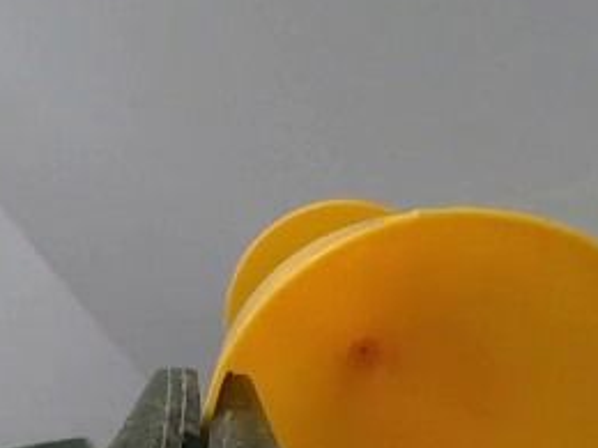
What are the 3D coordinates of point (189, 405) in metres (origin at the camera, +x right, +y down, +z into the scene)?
(-0.015, 0.025, 0.124)

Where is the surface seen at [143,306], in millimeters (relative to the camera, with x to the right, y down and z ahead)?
(-173, 92, 990)

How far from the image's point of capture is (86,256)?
0.99 meters

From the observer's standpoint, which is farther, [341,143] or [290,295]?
[341,143]

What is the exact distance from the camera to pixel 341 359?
182 mm

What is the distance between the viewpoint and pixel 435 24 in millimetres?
655

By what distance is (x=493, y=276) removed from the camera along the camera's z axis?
173mm

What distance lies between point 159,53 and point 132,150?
118 millimetres

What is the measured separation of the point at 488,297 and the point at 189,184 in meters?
0.70

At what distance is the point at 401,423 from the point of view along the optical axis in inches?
7.25

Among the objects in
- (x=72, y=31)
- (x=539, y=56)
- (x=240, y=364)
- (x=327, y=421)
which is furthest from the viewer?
(x=72, y=31)

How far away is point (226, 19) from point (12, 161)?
35.5cm

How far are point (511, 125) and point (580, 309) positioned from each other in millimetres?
517

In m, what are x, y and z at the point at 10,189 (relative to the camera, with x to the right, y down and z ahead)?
(-0.323, -0.038, 0.994)

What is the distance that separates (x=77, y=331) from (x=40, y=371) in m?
0.07

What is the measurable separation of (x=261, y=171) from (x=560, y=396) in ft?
2.10

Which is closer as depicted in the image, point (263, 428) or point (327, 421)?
point (263, 428)

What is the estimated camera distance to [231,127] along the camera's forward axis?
31.30 inches

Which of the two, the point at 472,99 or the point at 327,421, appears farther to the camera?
the point at 472,99

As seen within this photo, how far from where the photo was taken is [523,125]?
2.183 feet

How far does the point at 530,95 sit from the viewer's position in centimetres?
65.2

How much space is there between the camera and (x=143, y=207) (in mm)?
906

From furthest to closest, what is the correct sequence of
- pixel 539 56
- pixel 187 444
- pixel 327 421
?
pixel 539 56
pixel 327 421
pixel 187 444
